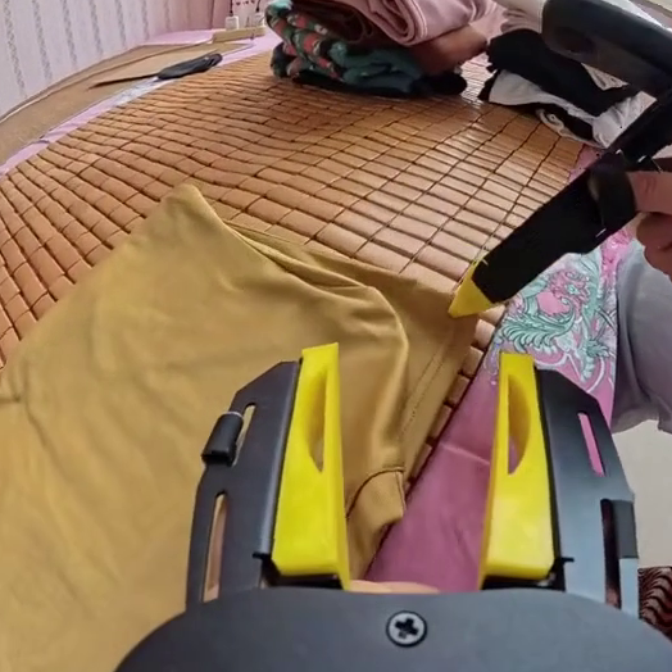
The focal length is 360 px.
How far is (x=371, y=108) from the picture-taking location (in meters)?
0.548

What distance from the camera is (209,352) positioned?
0.844ft

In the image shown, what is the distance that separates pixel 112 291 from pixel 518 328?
35.4 cm

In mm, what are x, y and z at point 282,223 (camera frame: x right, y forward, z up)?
(-54, 344, 107)

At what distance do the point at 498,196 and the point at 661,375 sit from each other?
26.3 centimetres

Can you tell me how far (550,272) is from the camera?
0.979ft

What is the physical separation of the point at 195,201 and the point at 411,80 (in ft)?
1.538

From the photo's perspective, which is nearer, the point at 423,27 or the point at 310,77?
the point at 423,27

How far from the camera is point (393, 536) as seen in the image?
17.9 cm

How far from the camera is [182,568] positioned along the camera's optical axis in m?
0.171

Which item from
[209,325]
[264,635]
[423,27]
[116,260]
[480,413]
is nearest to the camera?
[264,635]

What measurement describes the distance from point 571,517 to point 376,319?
0.206 meters

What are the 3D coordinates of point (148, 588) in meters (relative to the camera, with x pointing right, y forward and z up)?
(-0.114, 0.165, -0.137)

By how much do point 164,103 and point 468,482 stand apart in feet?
2.896

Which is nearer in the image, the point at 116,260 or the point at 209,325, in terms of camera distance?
the point at 209,325

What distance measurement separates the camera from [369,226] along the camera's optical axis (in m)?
0.335

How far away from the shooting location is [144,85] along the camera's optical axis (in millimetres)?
820

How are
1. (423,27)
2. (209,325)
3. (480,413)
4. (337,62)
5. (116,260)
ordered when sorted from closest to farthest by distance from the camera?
(480,413)
(209,325)
(116,260)
(423,27)
(337,62)

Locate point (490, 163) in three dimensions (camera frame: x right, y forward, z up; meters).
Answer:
(0.196, 0.421, 0.234)

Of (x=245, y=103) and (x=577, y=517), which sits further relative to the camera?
(x=245, y=103)

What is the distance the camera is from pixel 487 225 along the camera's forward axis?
0.336 metres

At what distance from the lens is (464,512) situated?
18.3cm

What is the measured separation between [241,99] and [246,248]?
49.5 cm
